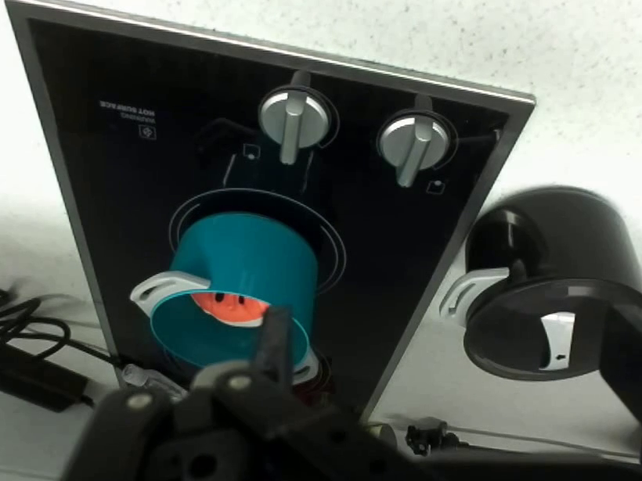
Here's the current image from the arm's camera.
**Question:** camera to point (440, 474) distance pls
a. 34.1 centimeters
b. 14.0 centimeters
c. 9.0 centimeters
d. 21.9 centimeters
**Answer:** c. 9.0 centimeters

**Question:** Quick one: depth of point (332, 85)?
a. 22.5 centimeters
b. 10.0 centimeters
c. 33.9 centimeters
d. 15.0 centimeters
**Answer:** c. 33.9 centimeters

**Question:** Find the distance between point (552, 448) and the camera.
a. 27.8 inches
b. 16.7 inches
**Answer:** a. 27.8 inches

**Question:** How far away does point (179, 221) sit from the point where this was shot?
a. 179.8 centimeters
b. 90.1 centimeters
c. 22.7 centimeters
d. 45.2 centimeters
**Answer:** d. 45.2 centimeters

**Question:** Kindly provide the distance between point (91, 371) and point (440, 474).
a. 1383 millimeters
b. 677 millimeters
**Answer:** b. 677 millimeters

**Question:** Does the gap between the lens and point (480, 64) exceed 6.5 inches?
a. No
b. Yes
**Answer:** b. Yes

